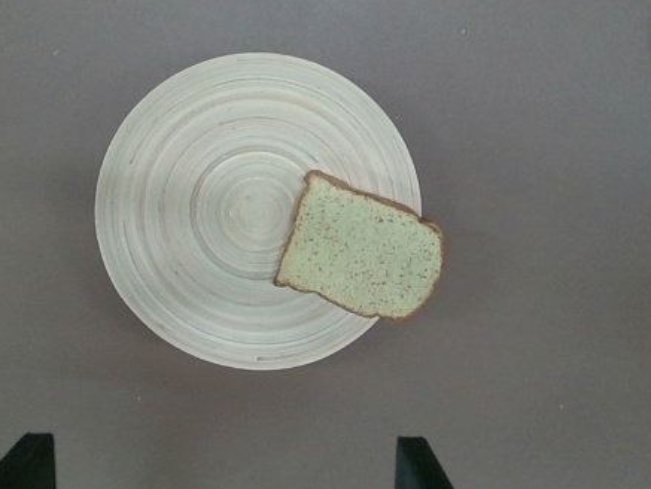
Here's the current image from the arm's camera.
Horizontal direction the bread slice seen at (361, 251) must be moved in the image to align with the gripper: left.
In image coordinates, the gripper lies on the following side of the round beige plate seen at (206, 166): right.
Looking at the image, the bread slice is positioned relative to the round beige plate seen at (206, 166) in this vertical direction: down.
